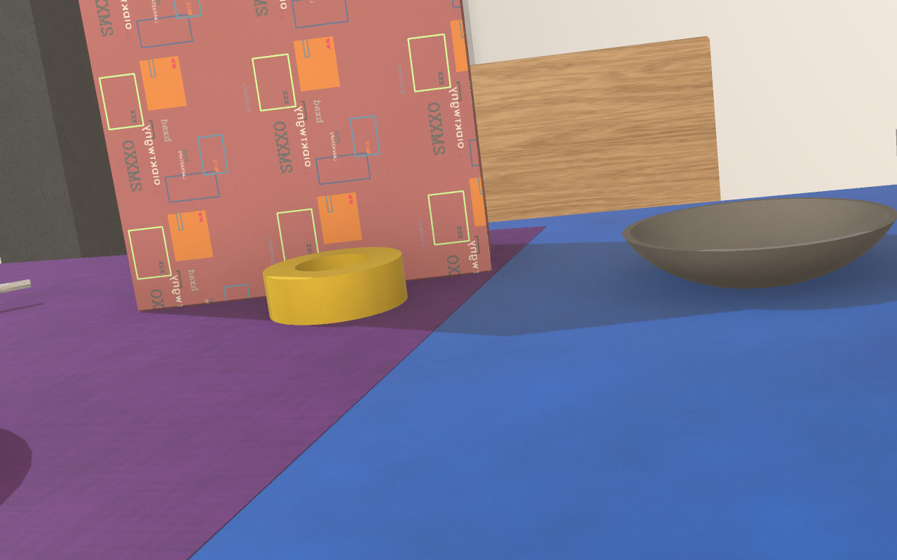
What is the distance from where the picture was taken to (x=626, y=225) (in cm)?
55.6

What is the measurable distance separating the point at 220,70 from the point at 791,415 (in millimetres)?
299

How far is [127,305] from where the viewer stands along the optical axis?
511mm

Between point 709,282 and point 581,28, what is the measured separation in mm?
4277

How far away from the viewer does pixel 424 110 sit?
46.8 cm

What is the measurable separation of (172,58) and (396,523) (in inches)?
11.62

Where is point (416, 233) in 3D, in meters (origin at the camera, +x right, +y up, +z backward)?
(-0.014, 0.021, -0.480)

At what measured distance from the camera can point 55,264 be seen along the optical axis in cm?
66.4

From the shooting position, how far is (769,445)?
254 mm

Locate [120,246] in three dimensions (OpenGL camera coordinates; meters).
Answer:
(-1.080, 0.109, -3.505)

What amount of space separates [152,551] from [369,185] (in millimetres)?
261

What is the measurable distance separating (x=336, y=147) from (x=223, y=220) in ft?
0.203

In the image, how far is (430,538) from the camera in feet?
0.749

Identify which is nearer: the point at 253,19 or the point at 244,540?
the point at 244,540

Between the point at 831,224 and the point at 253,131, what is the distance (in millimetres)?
250

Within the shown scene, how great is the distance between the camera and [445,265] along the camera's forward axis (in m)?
0.483

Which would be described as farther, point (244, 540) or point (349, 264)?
point (349, 264)

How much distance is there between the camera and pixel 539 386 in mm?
319

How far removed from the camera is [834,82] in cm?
375.0

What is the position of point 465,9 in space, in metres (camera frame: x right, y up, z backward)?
(0.080, 1.258, -4.953)
